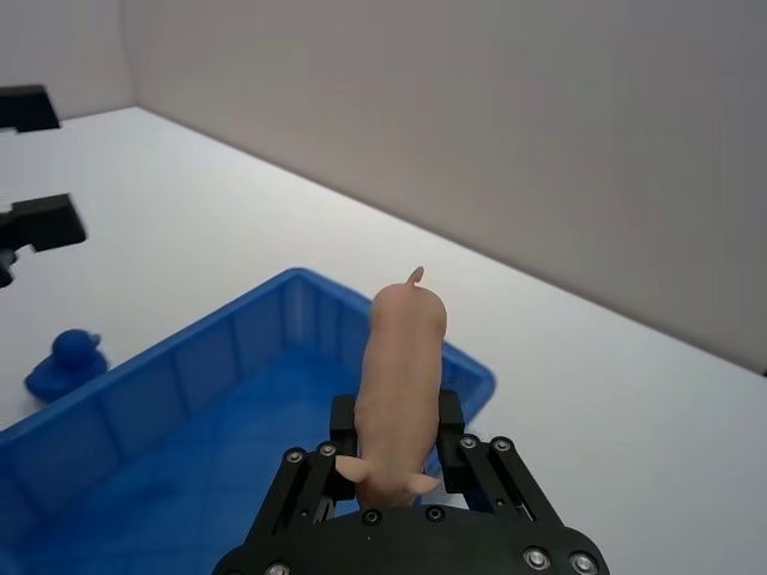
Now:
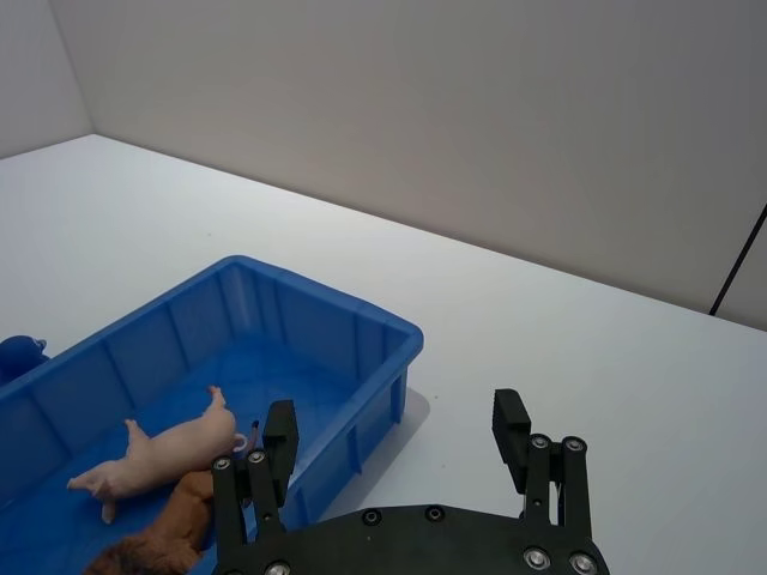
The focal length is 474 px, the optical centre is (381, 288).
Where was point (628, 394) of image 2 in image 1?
[681, 453]
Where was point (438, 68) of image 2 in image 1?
[514, 92]
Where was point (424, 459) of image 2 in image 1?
hidden
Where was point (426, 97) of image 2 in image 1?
[496, 119]
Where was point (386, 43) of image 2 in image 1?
[463, 59]
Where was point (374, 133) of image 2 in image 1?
[435, 147]
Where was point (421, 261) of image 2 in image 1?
[470, 284]
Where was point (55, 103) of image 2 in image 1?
[103, 72]
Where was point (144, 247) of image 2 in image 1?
[190, 237]
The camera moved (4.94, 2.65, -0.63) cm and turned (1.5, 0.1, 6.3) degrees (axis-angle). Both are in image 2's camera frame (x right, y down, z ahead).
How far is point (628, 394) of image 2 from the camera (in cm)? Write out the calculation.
Match in image 1: (681, 453)
Lens distortion: small
Corrected for the turn = (681, 453) rotated by (-1.5, -0.1, -6.3) degrees = (700, 433)
Parallax in x = 700 - 628 = 72 px
Pixels from centre = 700 - 381 = 319 px
Depth = (focal length × move right - pixels from centre × move ahead) / parallax = (474 × 4.94 - 319 × (-0.63)) / 72 = (2341.56 - (-200.97)) / 72 = 2542.53 / 72 = 35.3 cm
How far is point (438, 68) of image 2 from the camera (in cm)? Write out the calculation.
Match in image 1: (514, 92)
Lens distortion: small
Corrected for the turn = (514, 92) rotated by (-1.5, -0.1, -6.3) degrees = (490, 93)
Parallax in x = 490 - 438 = 52 px
Pixels from centre = 490 - 381 = 109 px
Depth = (focal length × move right - pixels from centre × move ahead) / parallax = (474 × 4.94 - 109 × (-0.63)) / 52 = (2341.56 - (-68.67)) / 52 = 2410.23 / 52 = 46.4 cm
